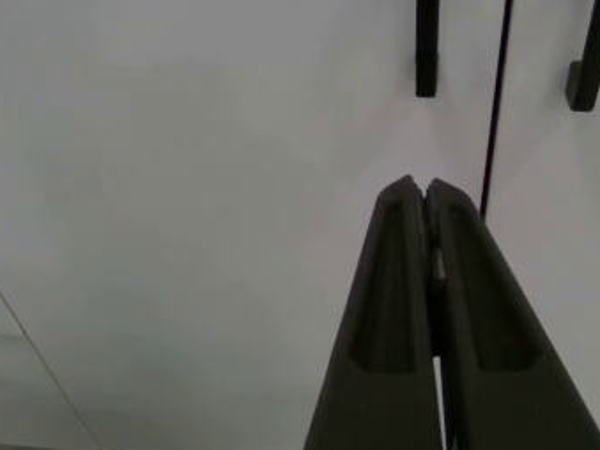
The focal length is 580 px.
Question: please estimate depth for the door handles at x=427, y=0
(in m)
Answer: 0.257 m

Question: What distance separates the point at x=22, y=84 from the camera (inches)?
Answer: 14.2 in

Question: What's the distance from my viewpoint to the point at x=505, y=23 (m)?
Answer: 0.275 m

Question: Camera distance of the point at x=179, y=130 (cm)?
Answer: 36.0 cm

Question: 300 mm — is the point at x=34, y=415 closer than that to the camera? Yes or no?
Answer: no

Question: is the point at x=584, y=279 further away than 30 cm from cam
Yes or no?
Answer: yes

